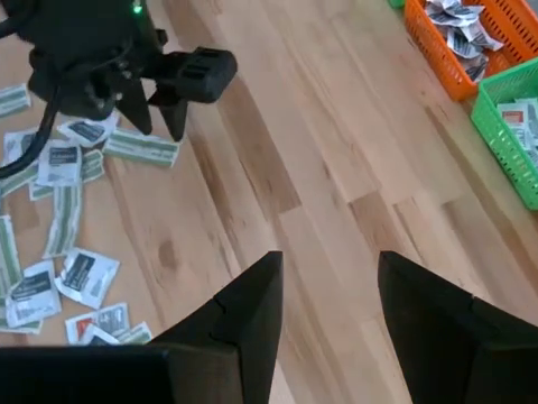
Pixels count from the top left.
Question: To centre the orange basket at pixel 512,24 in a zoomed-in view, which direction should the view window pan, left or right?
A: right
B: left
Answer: A

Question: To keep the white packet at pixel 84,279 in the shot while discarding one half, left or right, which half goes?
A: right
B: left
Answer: A

